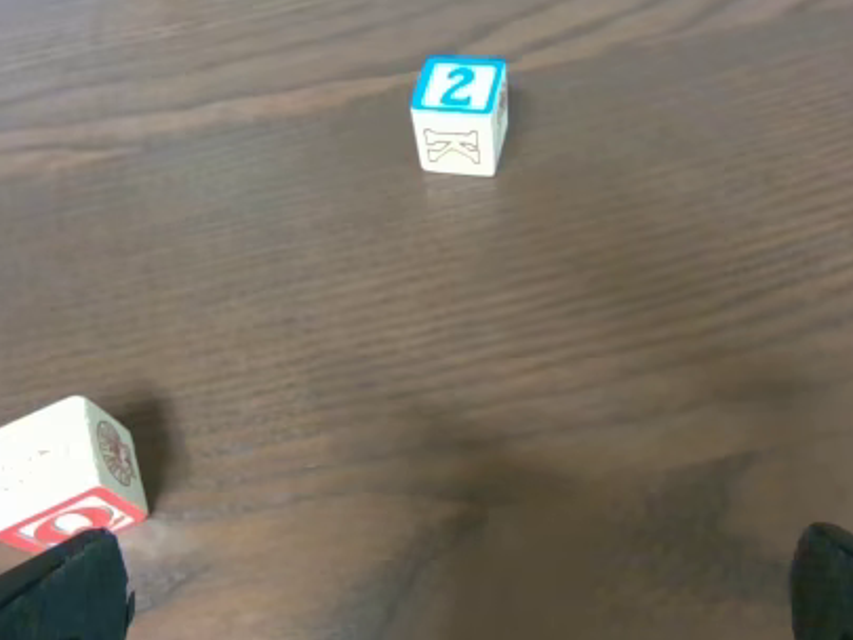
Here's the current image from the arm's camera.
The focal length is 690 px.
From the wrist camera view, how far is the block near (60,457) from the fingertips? 13.6 cm
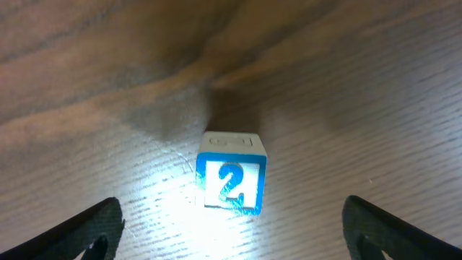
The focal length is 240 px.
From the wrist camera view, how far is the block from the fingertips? 2.4 cm
